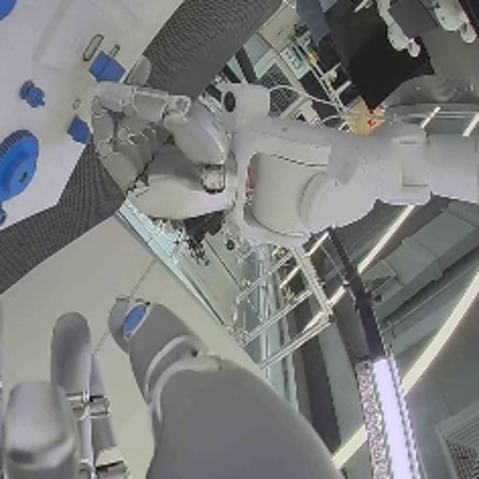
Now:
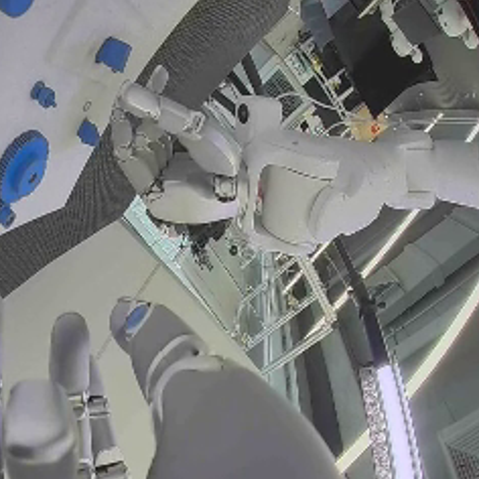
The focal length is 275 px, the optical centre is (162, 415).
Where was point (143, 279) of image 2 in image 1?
[139, 275]
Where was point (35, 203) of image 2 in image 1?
[27, 202]
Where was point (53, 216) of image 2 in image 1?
[46, 214]
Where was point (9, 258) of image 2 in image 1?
[2, 257]
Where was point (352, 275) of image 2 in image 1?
[348, 269]
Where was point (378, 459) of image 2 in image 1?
[375, 452]
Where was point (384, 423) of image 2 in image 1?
[380, 415]
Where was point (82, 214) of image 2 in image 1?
[75, 211]
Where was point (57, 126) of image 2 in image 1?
[47, 125]
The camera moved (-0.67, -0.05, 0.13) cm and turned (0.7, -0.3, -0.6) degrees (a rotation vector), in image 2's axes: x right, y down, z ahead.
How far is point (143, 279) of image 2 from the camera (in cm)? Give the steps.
Match in image 1: (139, 275)
Lens distortion: too large to triangulate
Estimated depth ≈ 141.7 cm
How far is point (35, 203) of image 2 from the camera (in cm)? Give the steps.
Match in image 1: (27, 202)
Lens distortion: too large to triangulate
Estimated depth ≈ 29.3 cm
